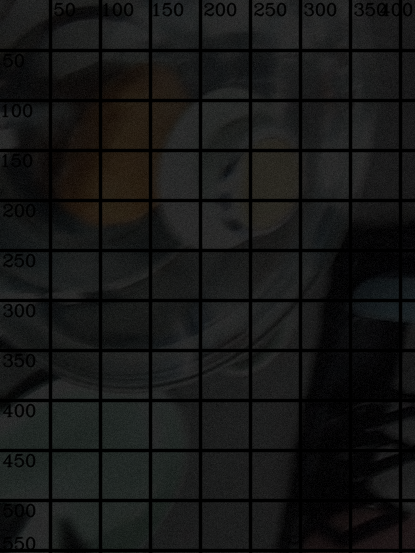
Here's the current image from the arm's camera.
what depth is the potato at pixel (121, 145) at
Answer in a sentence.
In camera coordinates, the potato at pixel (121, 145) has a depth of 0.335 m.
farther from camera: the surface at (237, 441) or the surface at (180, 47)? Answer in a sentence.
Of the two, the surface at (237, 441) and the surface at (180, 47), the farther is the surface at (237, 441).
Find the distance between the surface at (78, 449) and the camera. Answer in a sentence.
Looking through the camera, the surface at (78, 449) is about 0.504 m away.
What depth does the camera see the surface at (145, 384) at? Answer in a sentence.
Relative to the camera, the surface at (145, 384) sits at a depth of 0.337 m.
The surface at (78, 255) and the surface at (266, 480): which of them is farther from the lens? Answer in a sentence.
Between the surface at (78, 255) and the surface at (266, 480), the more distant from the lens is the surface at (266, 480).
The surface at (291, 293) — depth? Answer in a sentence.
From where the picture was taken, the surface at (291, 293) is about 0.389 m away.
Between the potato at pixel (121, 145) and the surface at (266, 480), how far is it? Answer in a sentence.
Between the surface at (266, 480) and the potato at pixel (121, 145), the distance is 0.448 m.
